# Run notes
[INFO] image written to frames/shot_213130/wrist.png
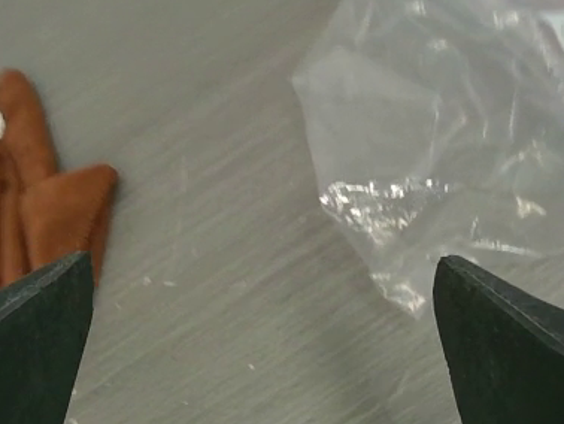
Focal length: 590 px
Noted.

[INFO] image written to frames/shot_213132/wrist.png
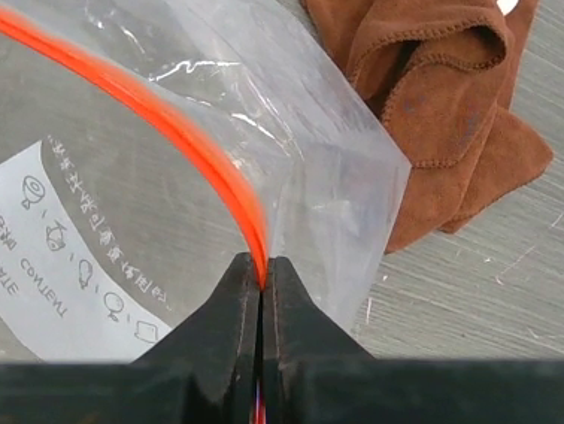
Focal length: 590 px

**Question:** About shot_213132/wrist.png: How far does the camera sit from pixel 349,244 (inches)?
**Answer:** approximately 14.8 in

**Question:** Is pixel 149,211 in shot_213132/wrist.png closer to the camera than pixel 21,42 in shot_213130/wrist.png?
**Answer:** yes

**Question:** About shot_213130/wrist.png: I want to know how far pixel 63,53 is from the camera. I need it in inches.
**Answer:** approximately 19.6 in

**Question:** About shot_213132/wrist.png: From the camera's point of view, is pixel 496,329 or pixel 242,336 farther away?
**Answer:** pixel 496,329

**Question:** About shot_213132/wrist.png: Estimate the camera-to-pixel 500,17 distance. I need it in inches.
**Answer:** approximately 13.8 in

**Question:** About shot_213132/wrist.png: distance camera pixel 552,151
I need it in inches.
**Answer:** approximately 16.7 in

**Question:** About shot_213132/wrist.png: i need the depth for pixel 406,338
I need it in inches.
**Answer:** approximately 15.7 in

